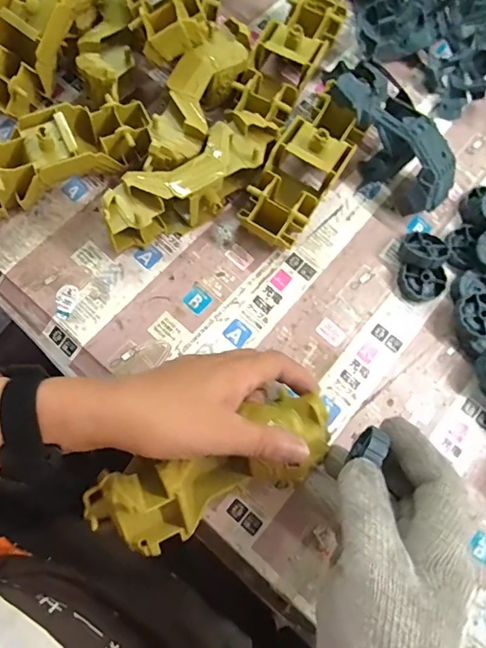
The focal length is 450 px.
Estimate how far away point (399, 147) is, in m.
0.367
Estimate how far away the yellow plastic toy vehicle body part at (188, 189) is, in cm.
38.2
